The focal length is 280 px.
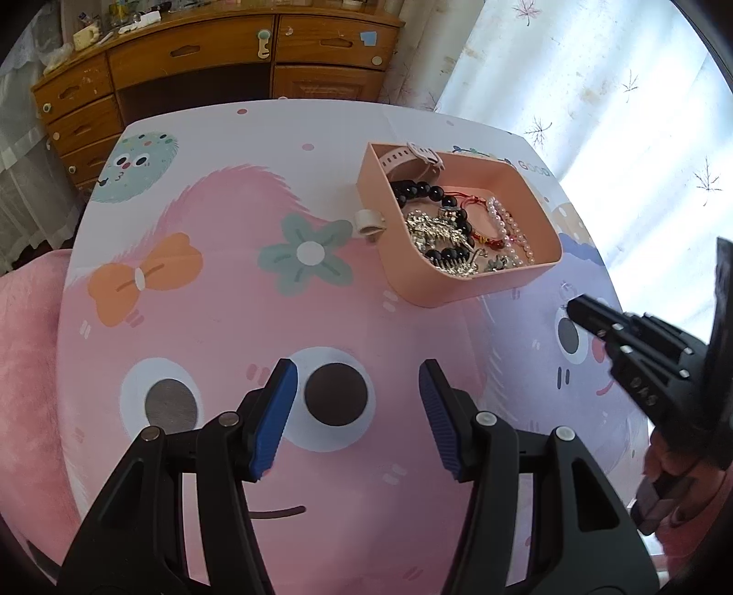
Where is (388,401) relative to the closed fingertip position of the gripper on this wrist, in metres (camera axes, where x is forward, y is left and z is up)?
(0.047, -0.020, -0.042)

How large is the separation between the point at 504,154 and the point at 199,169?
41.9 centimetres

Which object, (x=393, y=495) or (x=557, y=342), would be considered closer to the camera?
(x=393, y=495)

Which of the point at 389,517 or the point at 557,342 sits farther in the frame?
the point at 557,342

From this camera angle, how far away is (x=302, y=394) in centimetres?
16.9

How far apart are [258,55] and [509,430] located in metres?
0.880

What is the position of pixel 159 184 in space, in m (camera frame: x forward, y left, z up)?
(0.210, 0.194, 0.100)

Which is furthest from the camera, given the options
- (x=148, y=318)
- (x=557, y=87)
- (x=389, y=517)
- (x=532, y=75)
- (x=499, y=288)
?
(x=532, y=75)

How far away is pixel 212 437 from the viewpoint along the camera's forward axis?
64 mm

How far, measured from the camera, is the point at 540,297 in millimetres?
250

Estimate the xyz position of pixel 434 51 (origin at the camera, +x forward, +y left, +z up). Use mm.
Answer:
(470, -178, 555)

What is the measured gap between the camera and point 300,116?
0.291 meters

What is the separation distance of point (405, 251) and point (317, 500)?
17.4 cm

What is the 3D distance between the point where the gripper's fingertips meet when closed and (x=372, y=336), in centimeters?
6.6

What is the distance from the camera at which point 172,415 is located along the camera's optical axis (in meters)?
0.140

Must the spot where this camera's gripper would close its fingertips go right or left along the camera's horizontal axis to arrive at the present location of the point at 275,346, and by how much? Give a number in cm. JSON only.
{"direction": "left", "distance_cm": 5.5}

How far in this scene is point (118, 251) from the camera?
0.174 meters

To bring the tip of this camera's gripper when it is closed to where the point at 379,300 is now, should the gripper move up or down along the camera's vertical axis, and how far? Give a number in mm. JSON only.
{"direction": "up", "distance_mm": 25}

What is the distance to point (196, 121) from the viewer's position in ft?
0.842

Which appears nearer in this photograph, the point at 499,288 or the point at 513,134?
the point at 499,288

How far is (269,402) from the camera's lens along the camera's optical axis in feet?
0.281

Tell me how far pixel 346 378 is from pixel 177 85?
0.899 m

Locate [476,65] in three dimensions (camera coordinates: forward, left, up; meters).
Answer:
(0.391, -0.231, 0.440)

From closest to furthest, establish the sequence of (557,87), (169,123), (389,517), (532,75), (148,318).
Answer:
1. (389,517)
2. (148,318)
3. (169,123)
4. (557,87)
5. (532,75)

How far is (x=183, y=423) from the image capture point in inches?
5.53

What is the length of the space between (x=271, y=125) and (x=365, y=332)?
253 mm

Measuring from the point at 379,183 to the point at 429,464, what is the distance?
20.9cm
